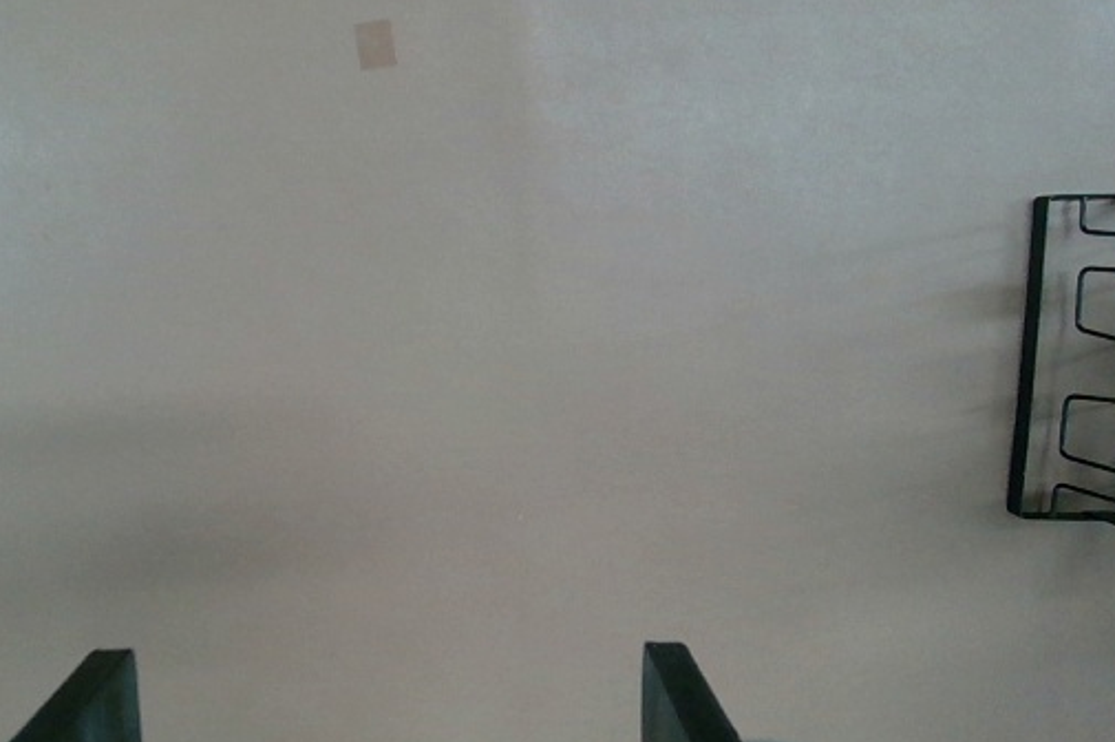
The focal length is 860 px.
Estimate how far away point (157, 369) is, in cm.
57.8
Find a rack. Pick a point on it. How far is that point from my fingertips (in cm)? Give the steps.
Where the fingertips would meet: at (394, 662), depth ≈ 16.4 cm
Rack: at (1082, 405), depth ≈ 59.7 cm
Ahead = object depth − fingertip depth = 59.7 − 16.4 = 43.3 cm
Right of the fingertips ≈ 45.7 cm
Down from the fingertips ≈ -1.6 cm
Straight-line distance = √(ahead² + right² + down²) = √(43.3² + 45.7² + (-1.6)²) = 63.0 cm
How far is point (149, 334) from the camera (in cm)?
57.5
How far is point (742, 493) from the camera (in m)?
0.599
